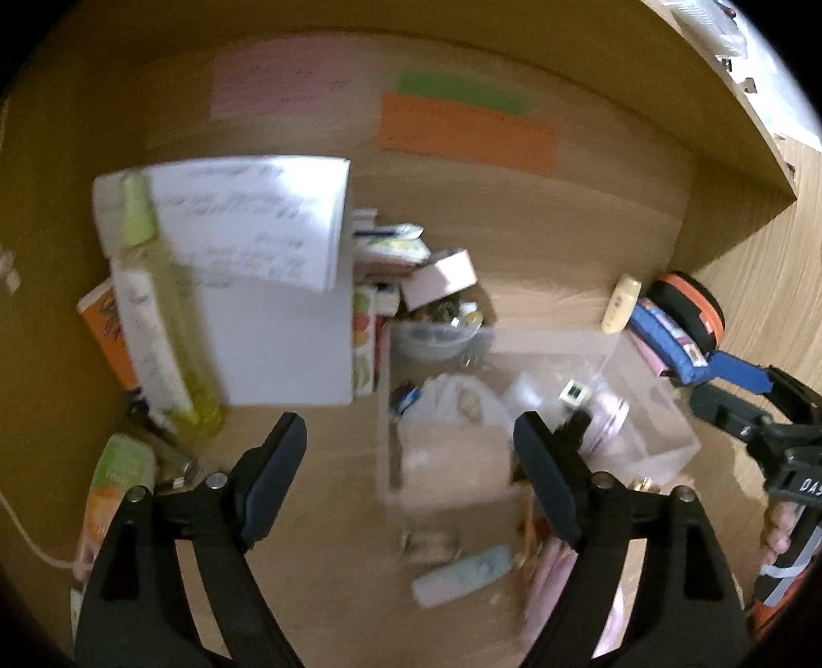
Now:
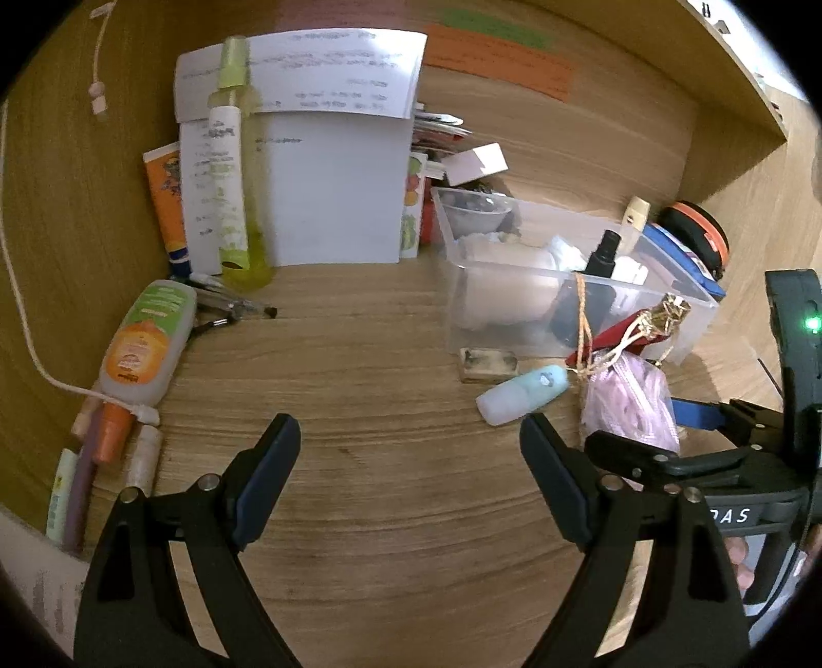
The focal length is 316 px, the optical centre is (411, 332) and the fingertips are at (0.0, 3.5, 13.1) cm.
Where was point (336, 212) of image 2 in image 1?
[279, 360]
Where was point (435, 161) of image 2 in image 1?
[388, 291]
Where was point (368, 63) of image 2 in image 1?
[277, 214]
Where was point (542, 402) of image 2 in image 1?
[479, 586]
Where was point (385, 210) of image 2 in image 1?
[331, 358]
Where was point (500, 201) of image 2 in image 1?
[463, 331]
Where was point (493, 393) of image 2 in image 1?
[428, 580]
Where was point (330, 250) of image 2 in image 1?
[280, 390]
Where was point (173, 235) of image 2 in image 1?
[125, 377]
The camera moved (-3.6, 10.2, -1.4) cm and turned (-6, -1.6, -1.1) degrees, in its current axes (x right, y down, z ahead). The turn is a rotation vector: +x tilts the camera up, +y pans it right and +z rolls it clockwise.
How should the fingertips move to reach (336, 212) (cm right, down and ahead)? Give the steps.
In image 1: (279, 360)
Lens distortion: too large to triangulate
Estimated depth ≈ 26.3 cm
Right of the camera ≈ -6.6 cm
Down from the camera ≈ -10.6 cm
Offset = (right, down, depth) − fingertips = (-6.6, -10.6, 26.3) − (0.0, 3.5, 13.1) = (-6.6, -14.1, 13.2) cm
Would the fingertips close on that exact spot? no
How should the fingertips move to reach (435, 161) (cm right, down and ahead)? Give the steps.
In image 1: (388, 291)
Lens distortion: too large to triangulate
Estimated depth ≈ 27.5 cm
Right of the camera ≈ 2.4 cm
Down from the camera ≈ -16.6 cm
Offset = (right, down, depth) − fingertips = (2.4, -16.6, 27.5) − (0.0, 3.5, 13.1) = (2.4, -20.1, 14.4) cm
Would the fingertips close on that exact spot? no
